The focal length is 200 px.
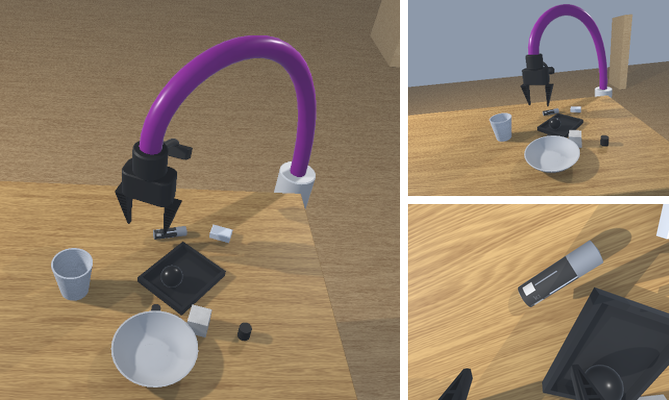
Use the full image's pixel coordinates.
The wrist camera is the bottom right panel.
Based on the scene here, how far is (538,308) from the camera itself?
19.1 centimetres

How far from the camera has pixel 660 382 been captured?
25.0 cm

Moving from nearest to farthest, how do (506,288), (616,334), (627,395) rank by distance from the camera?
(506,288) < (616,334) < (627,395)

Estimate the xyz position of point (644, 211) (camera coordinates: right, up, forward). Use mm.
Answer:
(83, 70, 154)

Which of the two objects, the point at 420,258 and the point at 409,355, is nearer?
the point at 420,258

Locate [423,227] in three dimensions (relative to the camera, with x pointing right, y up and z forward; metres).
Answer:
(-0.089, 0.057, 0.152)

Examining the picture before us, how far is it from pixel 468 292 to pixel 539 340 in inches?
3.41

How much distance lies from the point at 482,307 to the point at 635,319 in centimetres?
15.1

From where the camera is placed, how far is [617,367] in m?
0.229

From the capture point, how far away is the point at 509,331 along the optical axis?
0.202 m

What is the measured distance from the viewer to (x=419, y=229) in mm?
153

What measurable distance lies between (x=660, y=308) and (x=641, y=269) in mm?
51

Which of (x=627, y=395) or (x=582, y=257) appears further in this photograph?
(x=627, y=395)

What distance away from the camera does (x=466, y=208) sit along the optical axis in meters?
0.147

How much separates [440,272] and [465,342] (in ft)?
0.256

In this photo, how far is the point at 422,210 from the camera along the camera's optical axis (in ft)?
0.481

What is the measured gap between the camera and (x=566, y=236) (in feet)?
0.524
